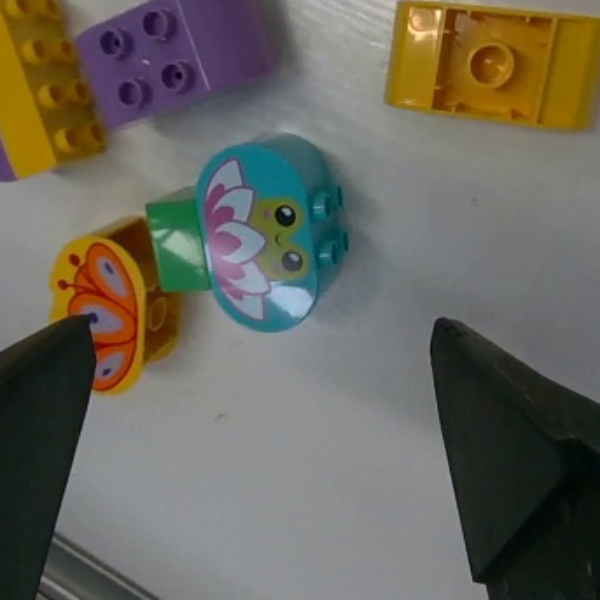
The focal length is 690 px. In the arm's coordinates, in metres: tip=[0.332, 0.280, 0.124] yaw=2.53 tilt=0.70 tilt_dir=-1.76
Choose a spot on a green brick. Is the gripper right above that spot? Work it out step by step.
Green brick: at (172, 216)
Spot straight below the gripper: (365, 233)
Gap right in the picture ≈ -0.059 m
Gap up in the picture ≈ 0.009 m
Picture right, in the arm's axes = (cos(yaw), sin(yaw)) = (cos(2.53), sin(2.53)) = (-0.819, 0.574)
Picture up, in the arm's axes = (-sin(yaw), cos(yaw)) = (-0.574, -0.819)
Move = gap right * picture right + gap up * picture up = -0.059 * (-0.819, 0.574) + 0.009 * (-0.574, -0.819) = (0.043, -0.041) m
Target = tip + move = (0.332, 0.280) + (0.043, -0.041) = (0.375, 0.239) m
Length of the move = sqrt(0.043^2 + (-0.041)^2) = 0.059 m
Lined up (within 0.02 m)? 0.059 >= 0.02, so no
